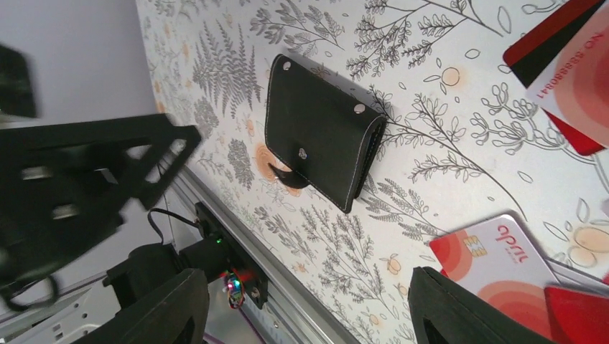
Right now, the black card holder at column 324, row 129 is 13.3 cm from the gripper tips.
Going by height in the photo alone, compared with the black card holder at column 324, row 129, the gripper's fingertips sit lower.
